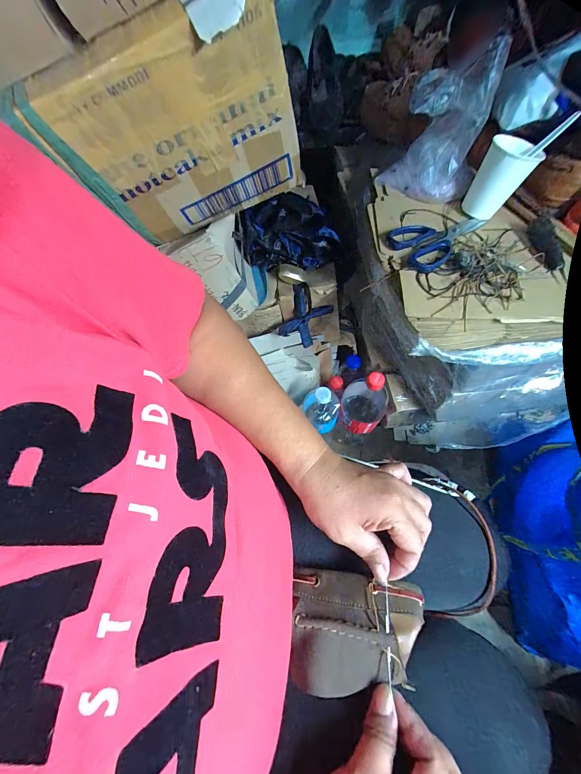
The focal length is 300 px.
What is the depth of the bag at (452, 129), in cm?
44.4
